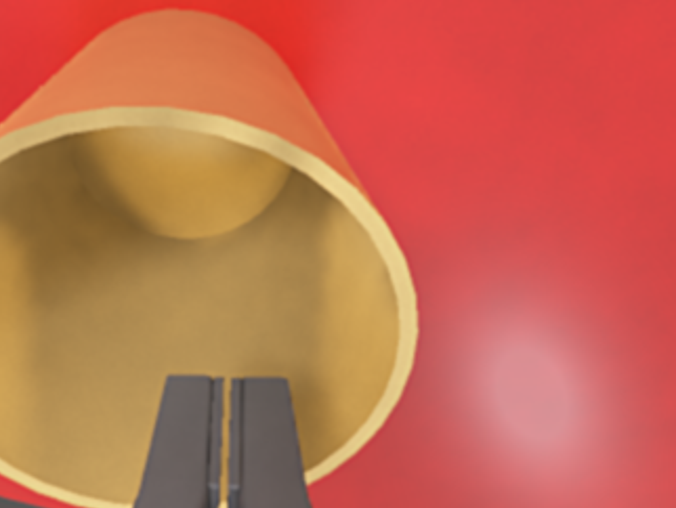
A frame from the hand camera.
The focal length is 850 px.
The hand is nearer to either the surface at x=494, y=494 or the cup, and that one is the cup.
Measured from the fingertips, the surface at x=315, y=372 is 0.046 meters away.
